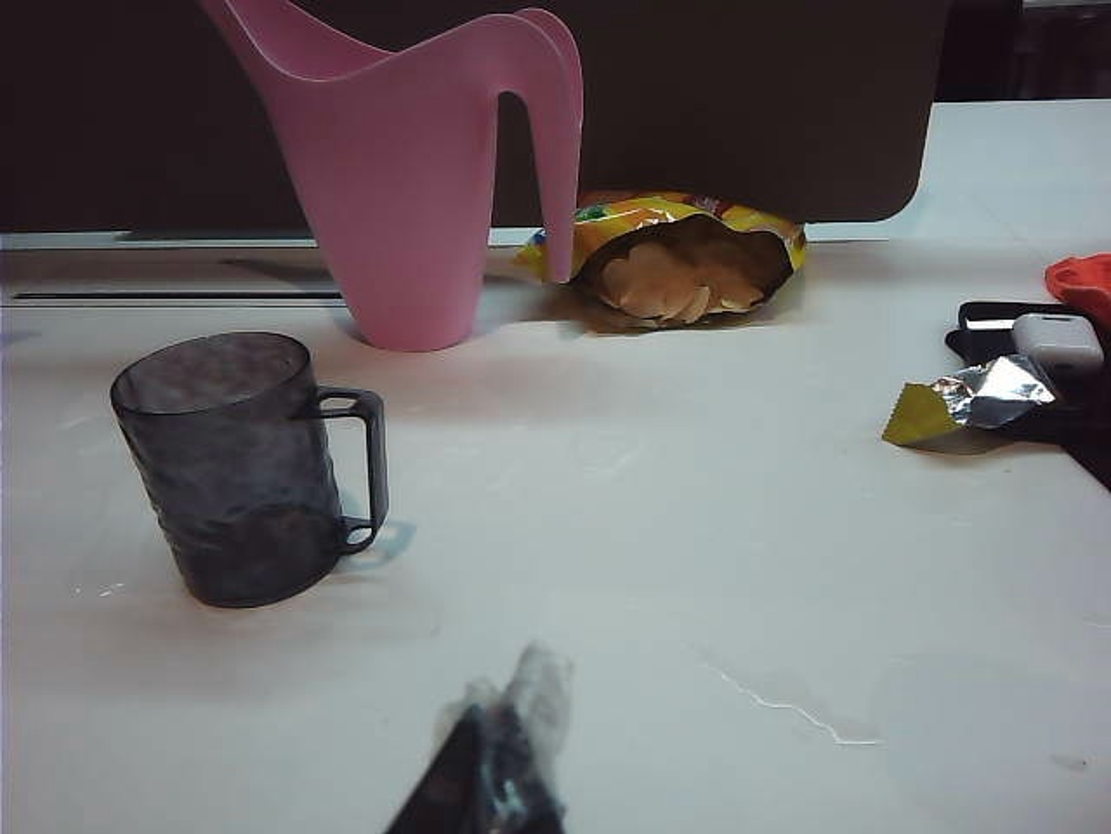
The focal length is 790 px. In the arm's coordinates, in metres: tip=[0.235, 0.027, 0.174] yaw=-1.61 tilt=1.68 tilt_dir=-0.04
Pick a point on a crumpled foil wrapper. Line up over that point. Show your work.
Crumpled foil wrapper: at (964, 409)
Where the gripper would land: below the image
Offset right in the image ≈ 0.208 m
Offset up in the image ≈ 0.314 m
Image right, in the arm's axes = (cos(yaw), sin(yaw)) = (cos(-1.61), sin(-1.61)) = (-0.039, -0.999)
Image up, in the arm's axes = (-sin(yaw), cos(yaw)) = (0.999, -0.039)
Move = offset right × image right + offset up × image up = 0.208 × (-0.039, -0.999) + 0.314 × (0.999, -0.039) = (0.306, -0.220) m
Target = tip + move = (0.235, 0.027) + (0.306, -0.220) = (0.541, -0.193) m
Distance to move = √(0.306² + (-0.220)²) = 0.377 m
Lined up already (within 0.02 m)? 0.377 ≥ 0.02, so no
